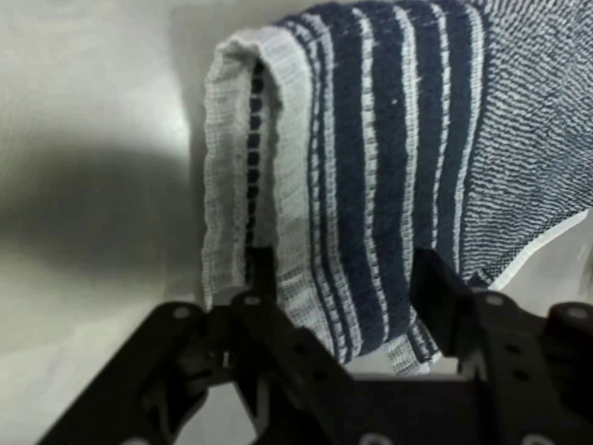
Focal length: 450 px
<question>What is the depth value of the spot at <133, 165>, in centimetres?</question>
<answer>12.7</answer>
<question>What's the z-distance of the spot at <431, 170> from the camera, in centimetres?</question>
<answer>18.9</answer>
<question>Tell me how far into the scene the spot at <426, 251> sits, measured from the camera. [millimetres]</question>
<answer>169</answer>
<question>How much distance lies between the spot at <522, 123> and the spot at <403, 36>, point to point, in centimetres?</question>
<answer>10.2</answer>
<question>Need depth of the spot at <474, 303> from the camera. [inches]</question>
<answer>5.2</answer>
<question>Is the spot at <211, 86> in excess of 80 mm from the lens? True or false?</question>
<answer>True</answer>
